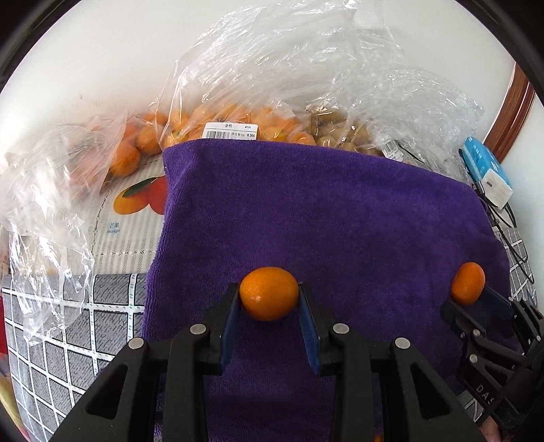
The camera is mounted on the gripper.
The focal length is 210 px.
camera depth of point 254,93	0.19m
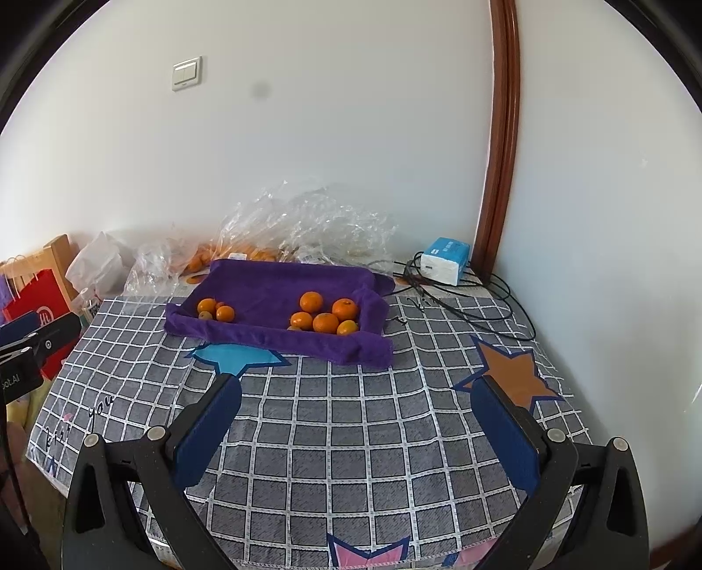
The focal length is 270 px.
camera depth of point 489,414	0.09m
